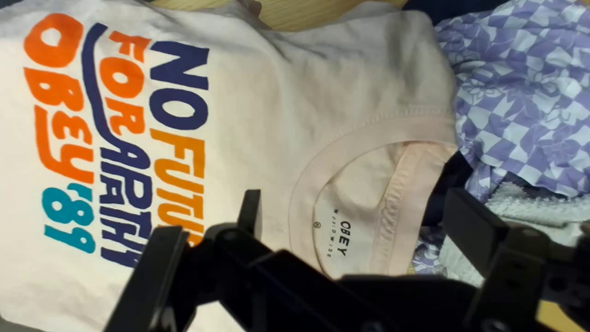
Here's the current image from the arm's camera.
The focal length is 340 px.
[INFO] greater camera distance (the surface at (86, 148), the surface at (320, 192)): the surface at (86, 148)
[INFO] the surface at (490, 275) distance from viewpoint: 8.9 cm
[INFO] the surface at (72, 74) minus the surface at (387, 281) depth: 16.4 cm
